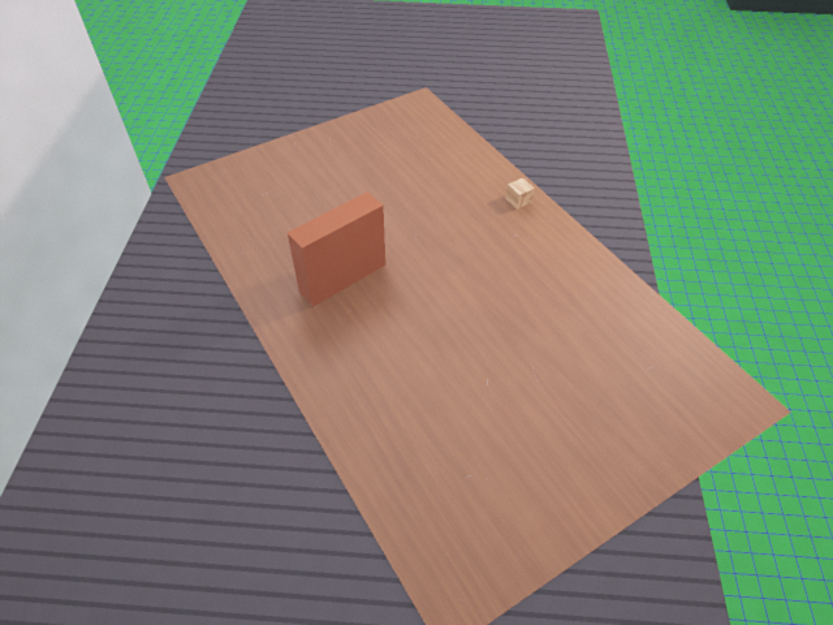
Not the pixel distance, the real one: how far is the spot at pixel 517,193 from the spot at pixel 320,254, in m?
~0.229 m.
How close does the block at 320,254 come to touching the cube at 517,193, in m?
~0.158 m.
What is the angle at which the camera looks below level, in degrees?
~51°.
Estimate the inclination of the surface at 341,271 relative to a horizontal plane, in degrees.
~90°.
